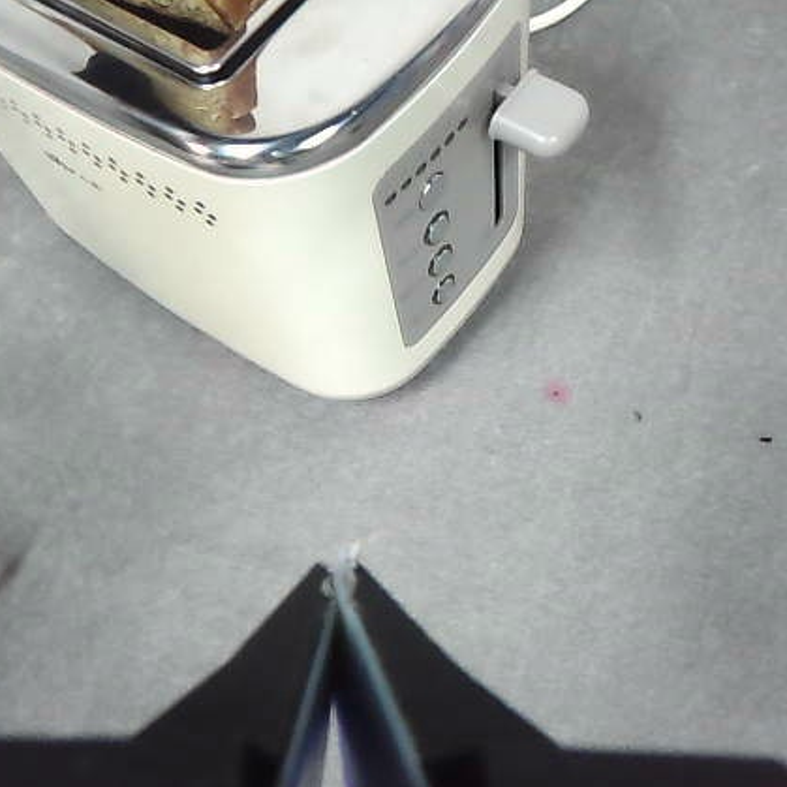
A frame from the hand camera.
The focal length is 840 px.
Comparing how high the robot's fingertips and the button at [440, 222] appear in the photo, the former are lower.
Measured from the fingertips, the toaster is 157 millimeters away.
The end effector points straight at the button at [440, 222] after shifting 33 millimeters right and 25 millimeters up.
